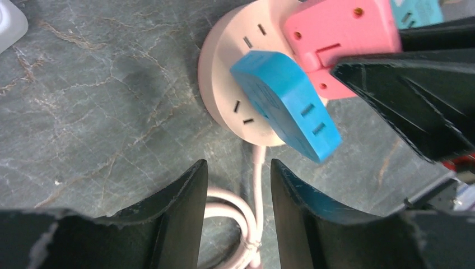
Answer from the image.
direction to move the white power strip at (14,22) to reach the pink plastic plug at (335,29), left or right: right
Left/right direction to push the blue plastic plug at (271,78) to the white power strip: left.
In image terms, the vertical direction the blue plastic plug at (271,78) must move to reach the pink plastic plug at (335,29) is up.
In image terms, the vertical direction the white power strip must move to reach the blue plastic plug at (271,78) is down.
